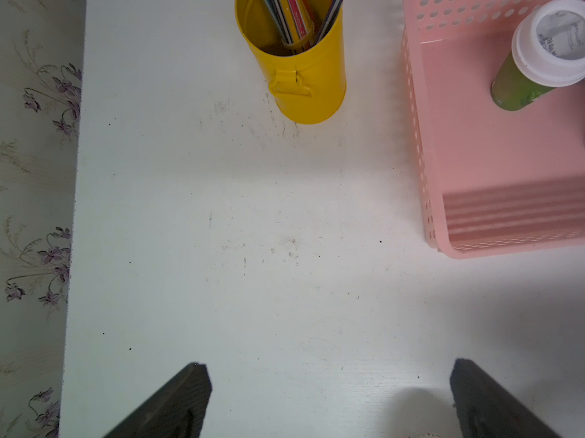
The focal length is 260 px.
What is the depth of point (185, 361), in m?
0.311
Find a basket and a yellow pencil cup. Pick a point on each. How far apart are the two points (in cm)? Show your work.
Basket: pixel (516, 190), depth ≈ 29.3 cm
Yellow pencil cup: pixel (306, 77), depth ≈ 23.0 cm
Difference in the image plane ≈ 24.8 cm
Depth difference = 29.3 − 23.0 = 6.3 cm
Total distance = √(difference in the image plane² + depth difference²) = √(24.8² + 6.3²) = 25.6 cm
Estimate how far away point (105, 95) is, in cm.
34.6
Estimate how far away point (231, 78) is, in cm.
33.3
